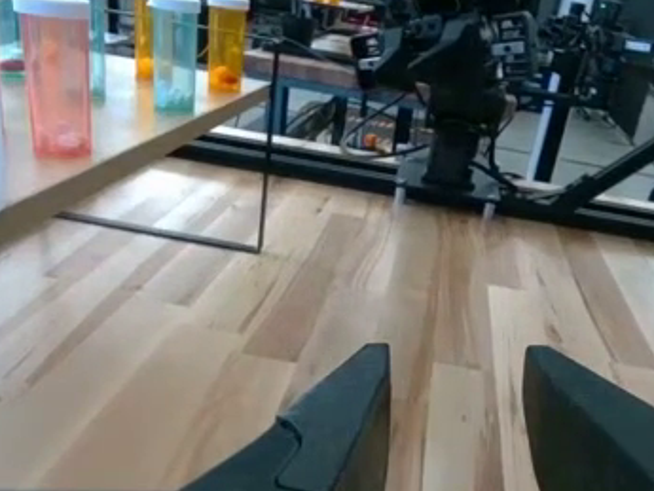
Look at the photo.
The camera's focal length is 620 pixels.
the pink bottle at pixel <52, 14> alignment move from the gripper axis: 15 centimetres left / 7 centimetres up.
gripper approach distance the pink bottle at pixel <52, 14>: 15 centimetres.
